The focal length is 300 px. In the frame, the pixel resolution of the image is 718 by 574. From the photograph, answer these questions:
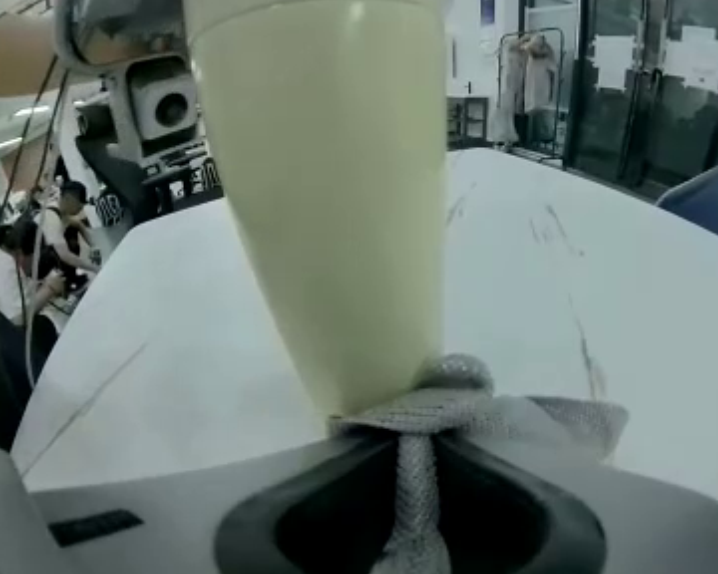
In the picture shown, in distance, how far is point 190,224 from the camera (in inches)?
16.48

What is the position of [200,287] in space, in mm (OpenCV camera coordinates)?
(-147, 1, 272)

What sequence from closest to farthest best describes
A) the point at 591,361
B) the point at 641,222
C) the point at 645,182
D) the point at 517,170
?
the point at 591,361 → the point at 641,222 → the point at 517,170 → the point at 645,182

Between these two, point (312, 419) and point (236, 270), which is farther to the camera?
point (236, 270)

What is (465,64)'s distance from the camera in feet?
11.347

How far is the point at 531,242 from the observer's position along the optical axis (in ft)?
0.843

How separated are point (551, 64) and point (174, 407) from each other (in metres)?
3.917

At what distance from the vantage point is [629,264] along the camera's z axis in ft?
0.662

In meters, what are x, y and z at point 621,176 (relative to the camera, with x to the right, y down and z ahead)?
(2.664, -1.181, 2.257)

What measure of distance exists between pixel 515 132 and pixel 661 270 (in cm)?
400.5

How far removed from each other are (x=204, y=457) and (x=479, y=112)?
4.487 meters

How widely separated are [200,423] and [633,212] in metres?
0.475

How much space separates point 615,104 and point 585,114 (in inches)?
15.89

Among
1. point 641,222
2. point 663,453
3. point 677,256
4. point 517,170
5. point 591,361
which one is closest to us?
point 663,453

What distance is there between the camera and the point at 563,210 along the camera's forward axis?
0.300m

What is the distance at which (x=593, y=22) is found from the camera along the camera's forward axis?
182.6cm

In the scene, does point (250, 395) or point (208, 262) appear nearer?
point (250, 395)

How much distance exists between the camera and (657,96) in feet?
5.161

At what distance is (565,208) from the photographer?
11.98 inches

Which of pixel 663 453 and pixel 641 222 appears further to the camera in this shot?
pixel 641 222

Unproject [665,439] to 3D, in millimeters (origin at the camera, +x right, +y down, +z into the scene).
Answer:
(148, 80, 92)

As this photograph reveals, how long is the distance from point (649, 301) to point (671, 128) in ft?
10.431

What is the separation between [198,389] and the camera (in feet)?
0.583
